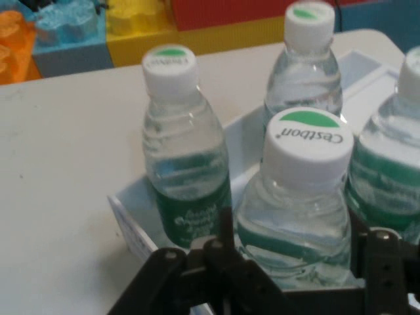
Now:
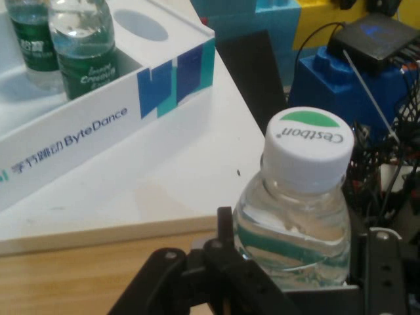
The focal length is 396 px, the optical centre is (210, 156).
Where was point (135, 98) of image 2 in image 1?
out of view
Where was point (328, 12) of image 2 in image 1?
out of view
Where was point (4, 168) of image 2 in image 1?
out of view
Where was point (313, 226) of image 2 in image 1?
moved
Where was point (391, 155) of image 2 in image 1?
out of view
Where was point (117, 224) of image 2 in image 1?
out of view
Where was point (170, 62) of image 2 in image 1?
out of view
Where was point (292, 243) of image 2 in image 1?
moved
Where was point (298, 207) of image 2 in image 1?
moved
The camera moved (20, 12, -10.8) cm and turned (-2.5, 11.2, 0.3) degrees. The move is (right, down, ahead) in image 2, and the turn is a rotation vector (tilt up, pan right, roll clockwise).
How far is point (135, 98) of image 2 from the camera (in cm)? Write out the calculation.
In image 1: out of view, so can't triangulate
Depth ≈ 42.9 cm
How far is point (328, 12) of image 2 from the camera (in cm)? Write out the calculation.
In image 1: out of view, so can't triangulate
Depth ≈ 126.2 cm
